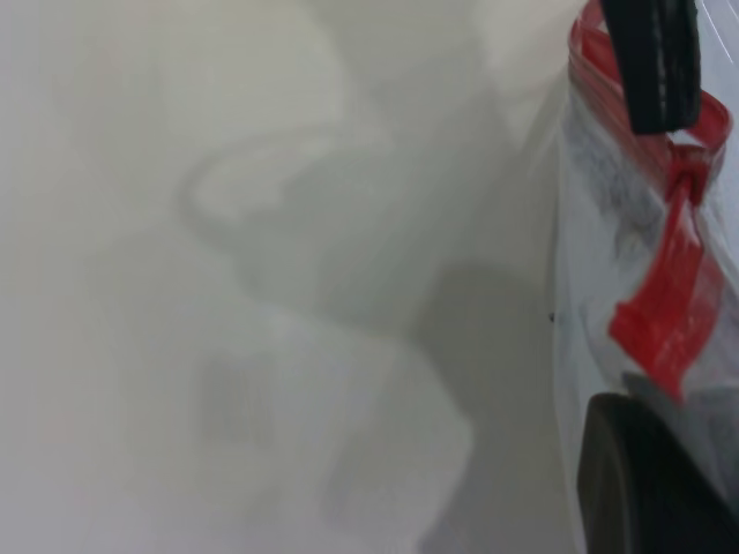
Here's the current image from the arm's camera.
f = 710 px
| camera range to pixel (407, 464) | 24.9 cm |
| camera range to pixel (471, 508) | 24.2 cm |
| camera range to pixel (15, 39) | 34.5 cm |
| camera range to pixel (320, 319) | 27.6 cm |
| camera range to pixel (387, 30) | 33.9 cm |
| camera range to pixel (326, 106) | 32.1 cm |
